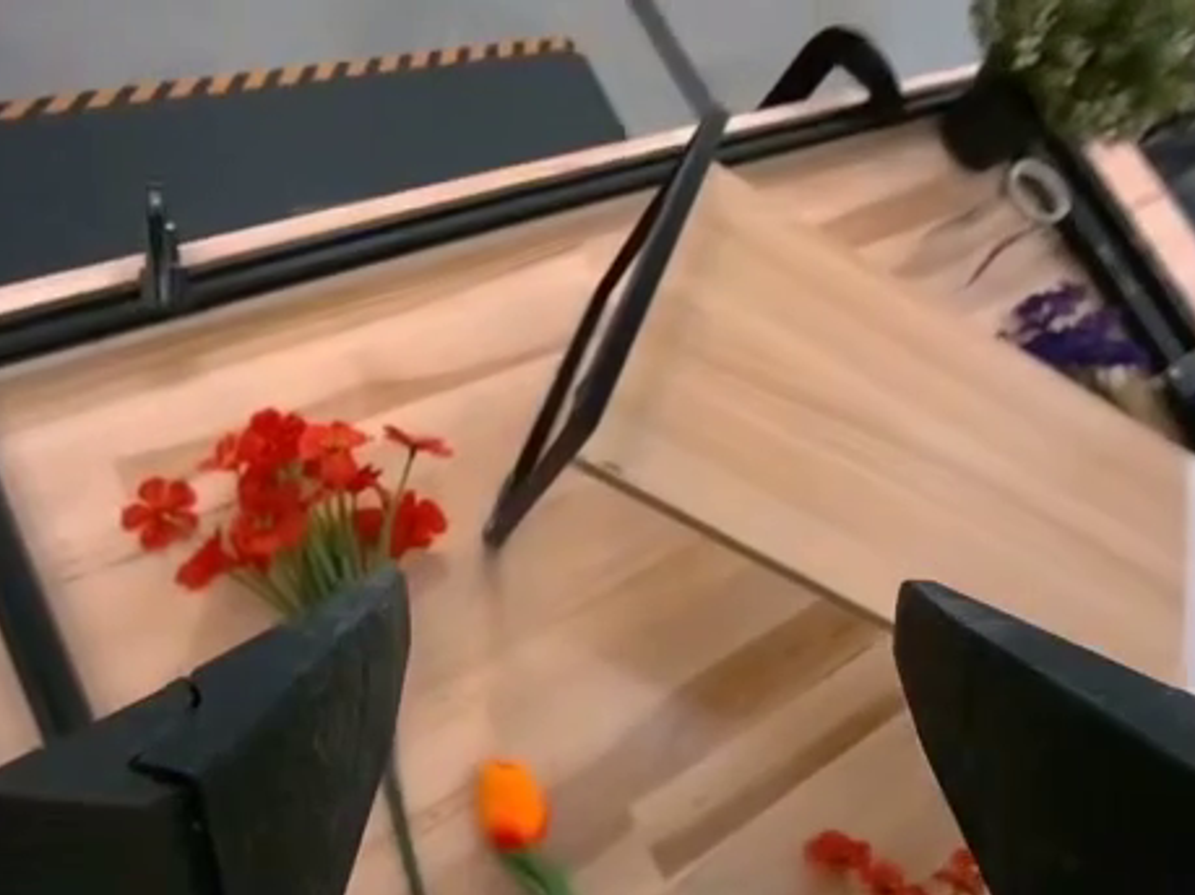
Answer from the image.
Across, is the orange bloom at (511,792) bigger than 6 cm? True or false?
false
